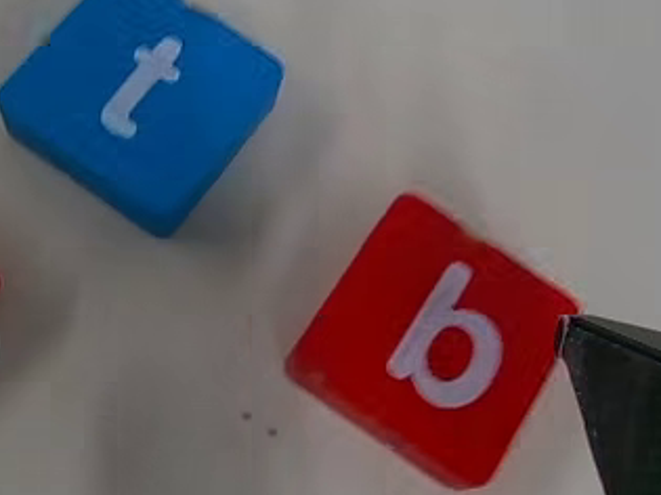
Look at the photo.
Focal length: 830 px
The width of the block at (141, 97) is 1.3 in.
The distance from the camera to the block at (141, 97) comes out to 4.9 in.
